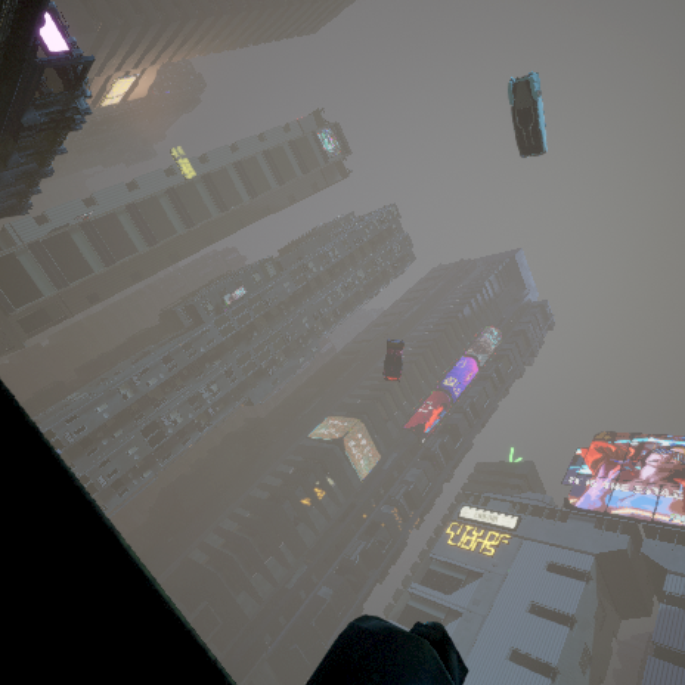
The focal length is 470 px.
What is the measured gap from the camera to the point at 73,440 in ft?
162

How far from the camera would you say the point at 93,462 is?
50956 mm

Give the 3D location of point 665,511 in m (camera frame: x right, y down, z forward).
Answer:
(39.88, 20.93, 59.30)

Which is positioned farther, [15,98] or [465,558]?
[465,558]

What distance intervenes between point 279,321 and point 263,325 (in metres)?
2.92

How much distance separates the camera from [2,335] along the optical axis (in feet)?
178

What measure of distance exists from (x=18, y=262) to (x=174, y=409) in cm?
2318

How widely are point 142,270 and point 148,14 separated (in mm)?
32263

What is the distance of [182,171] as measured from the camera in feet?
217

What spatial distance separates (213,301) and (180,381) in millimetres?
11484

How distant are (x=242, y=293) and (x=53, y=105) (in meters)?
48.8

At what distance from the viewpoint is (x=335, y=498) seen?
74.3 metres

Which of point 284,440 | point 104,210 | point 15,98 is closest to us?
point 15,98

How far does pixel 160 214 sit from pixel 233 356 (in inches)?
821

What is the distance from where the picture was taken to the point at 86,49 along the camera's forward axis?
5683cm

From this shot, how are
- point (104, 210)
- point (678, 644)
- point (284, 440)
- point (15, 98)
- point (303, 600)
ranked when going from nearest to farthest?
point (15, 98), point (678, 644), point (104, 210), point (303, 600), point (284, 440)

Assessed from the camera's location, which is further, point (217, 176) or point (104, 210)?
point (217, 176)

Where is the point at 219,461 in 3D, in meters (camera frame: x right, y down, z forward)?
(-19.77, 18.95, 75.48)

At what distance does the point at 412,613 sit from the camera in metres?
63.5

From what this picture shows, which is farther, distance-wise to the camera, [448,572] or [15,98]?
[448,572]

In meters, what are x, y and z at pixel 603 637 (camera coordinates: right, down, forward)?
(31.48, 35.66, 58.13)

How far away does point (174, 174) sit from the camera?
215ft

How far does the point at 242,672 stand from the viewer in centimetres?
5845
